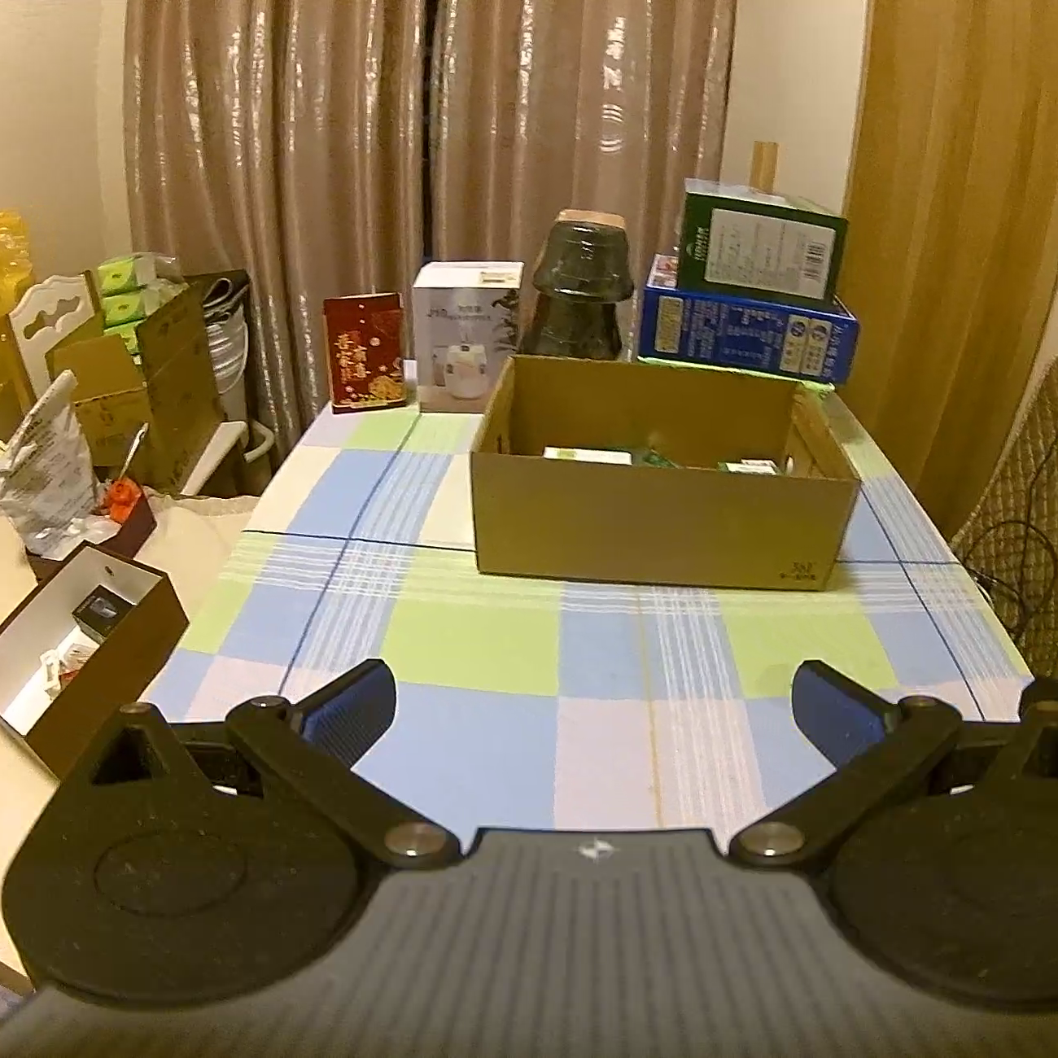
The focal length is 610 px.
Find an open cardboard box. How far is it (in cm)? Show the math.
Position in the image: (656, 522)
Endpoints: (469, 463), (859, 486)
Size in pixels = √((859 - 469)² + (486 - 463)²) = 391 px
Actual size ≈ 33.4 cm
Depth = focal length · actual size / size in pixels = 610 · 33.4 / 391 = 52.1 cm
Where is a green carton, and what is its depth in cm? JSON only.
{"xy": [764, 240], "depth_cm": 66.1}
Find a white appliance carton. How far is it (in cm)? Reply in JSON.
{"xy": [466, 335], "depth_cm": 74.0}
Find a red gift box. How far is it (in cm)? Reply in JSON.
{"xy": [363, 352], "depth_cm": 73.6}
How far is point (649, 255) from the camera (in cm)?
160.9
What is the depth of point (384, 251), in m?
1.57
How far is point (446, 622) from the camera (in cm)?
50.5
